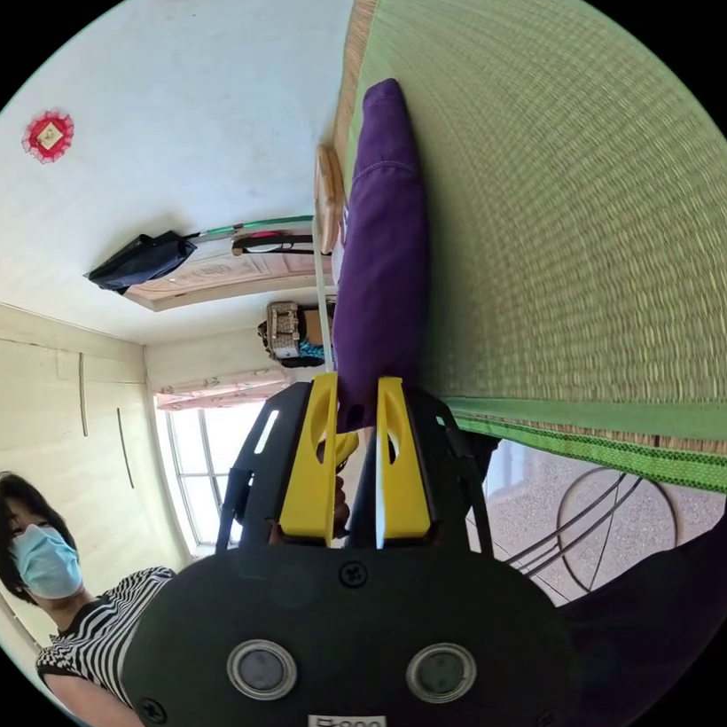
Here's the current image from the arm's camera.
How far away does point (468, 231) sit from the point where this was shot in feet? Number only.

0.8

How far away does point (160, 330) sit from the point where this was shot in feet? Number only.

9.1

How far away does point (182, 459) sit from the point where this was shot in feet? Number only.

11.3

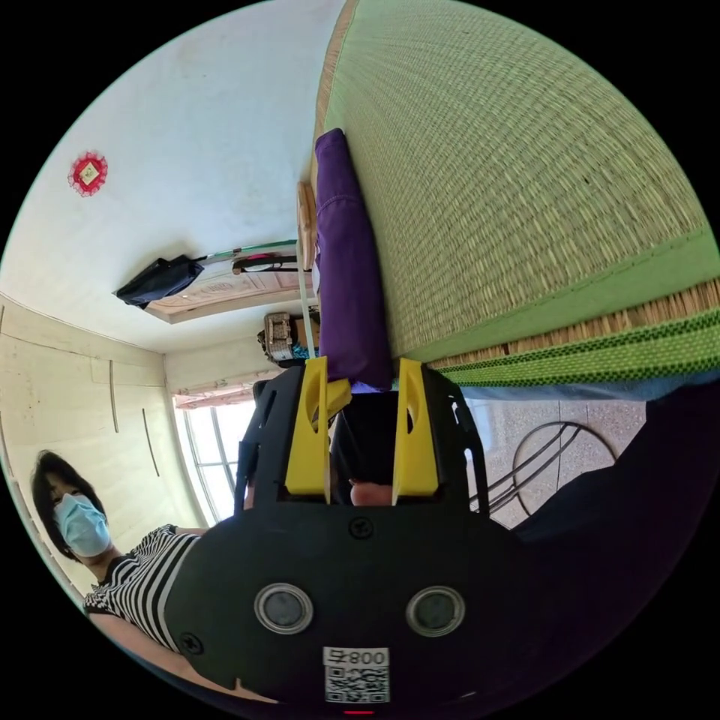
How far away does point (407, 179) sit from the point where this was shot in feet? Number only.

0.6

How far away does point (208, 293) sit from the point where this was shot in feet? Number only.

6.2

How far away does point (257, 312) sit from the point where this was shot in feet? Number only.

8.5

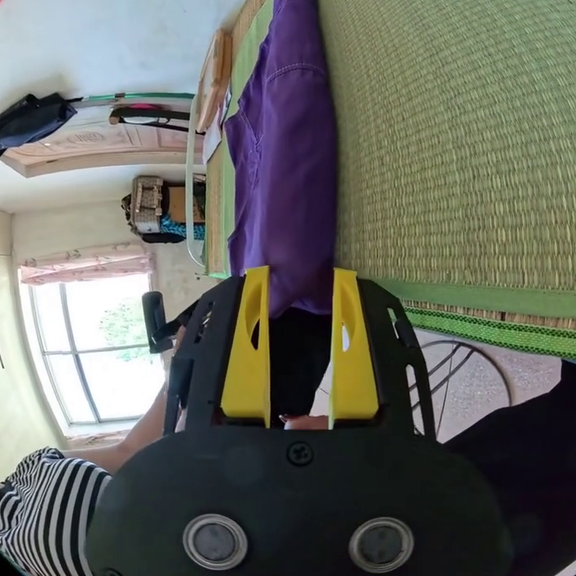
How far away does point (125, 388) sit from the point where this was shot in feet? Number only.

11.0

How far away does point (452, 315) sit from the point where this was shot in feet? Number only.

0.5

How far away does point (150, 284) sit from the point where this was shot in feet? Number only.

10.0

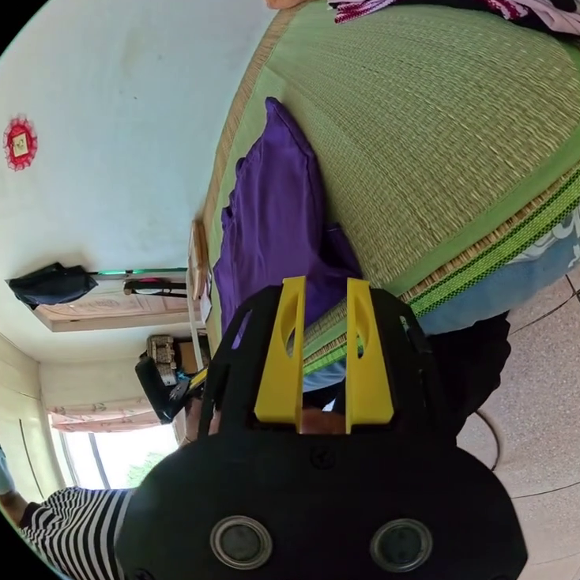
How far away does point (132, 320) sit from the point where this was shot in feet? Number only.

8.0

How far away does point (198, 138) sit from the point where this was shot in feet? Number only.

3.1

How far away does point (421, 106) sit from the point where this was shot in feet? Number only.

0.5

